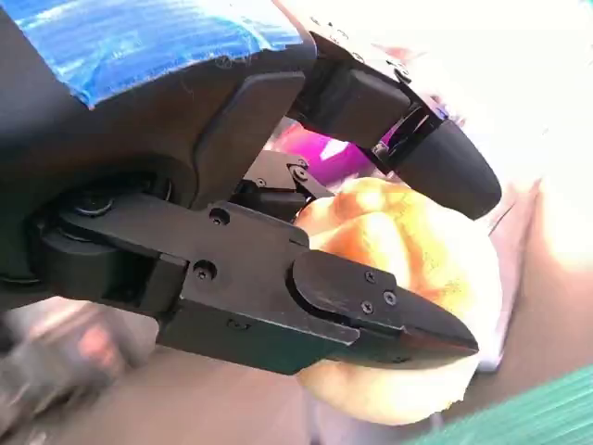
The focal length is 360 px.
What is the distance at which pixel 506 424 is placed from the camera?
0.34 m

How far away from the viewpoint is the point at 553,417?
0.32 metres

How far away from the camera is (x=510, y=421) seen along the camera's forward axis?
13.20 inches

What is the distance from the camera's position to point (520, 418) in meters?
0.34
